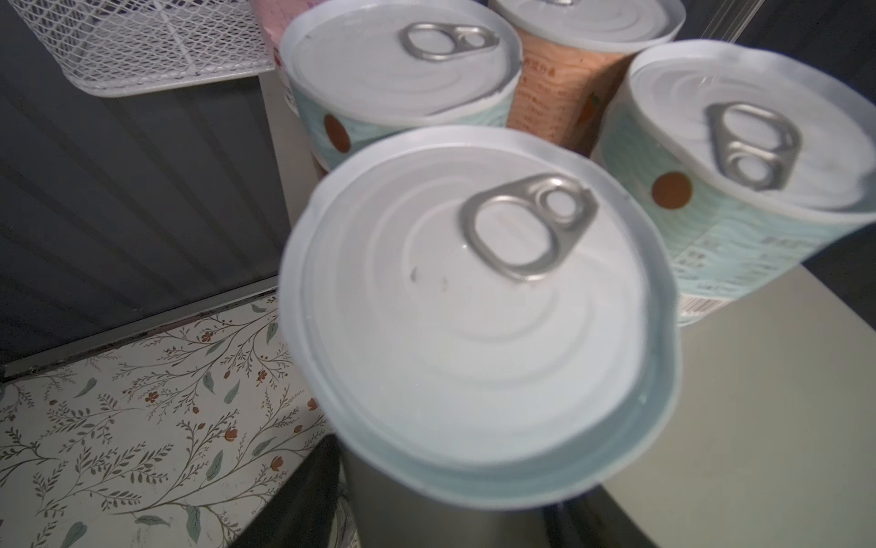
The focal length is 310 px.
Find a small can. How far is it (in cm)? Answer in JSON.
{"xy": [390, 67], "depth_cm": 9.2}
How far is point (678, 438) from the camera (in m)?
0.103
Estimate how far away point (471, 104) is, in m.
0.082
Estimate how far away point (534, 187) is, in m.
0.069
